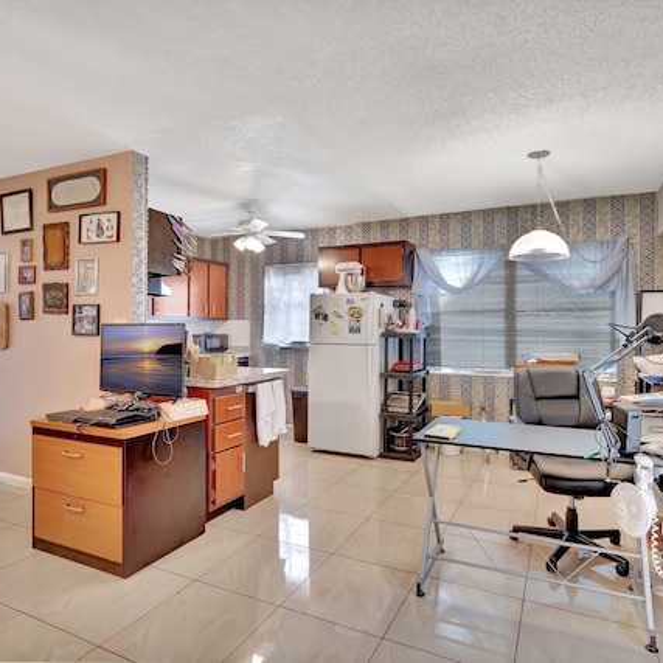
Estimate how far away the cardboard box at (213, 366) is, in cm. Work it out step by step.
Endpoints: (189, 366), (237, 366)
Physical span ≈ 34.5 cm
Span in pixels = 237 - 189 = 48 px
Focal length ≈ 440 px
Depth = focal length * physical span / span in pixels = 440 * 34.5 / 48 = 316.2 cm
